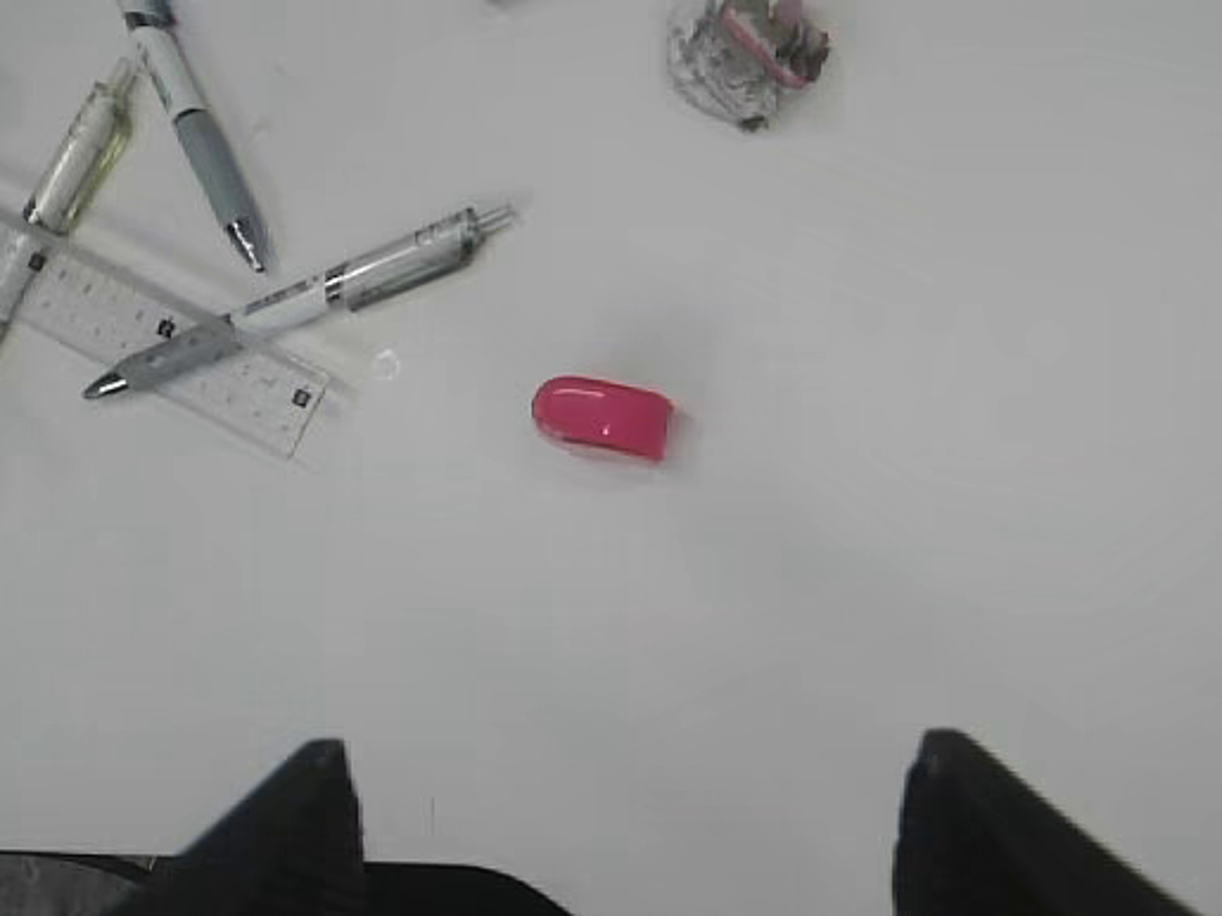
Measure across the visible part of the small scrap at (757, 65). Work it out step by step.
True size ~ 4.8 cm
Edges: (670, 65), (822, 65)
Size in the image = 822 - 670 = 152 px
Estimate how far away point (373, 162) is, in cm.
37.5
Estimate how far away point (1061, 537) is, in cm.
33.6
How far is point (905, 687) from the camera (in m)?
0.34
